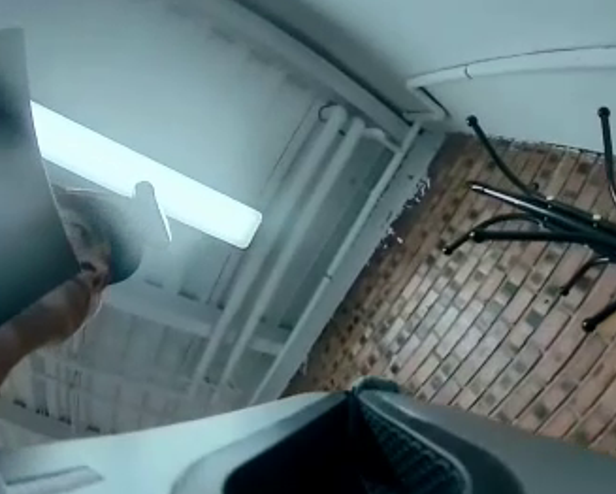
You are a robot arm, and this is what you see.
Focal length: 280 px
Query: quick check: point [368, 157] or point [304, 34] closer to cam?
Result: Point [304, 34].
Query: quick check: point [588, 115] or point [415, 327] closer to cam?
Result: Point [588, 115].
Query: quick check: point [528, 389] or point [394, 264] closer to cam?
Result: Point [528, 389].
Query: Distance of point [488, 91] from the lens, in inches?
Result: Approx. 29.1 inches.
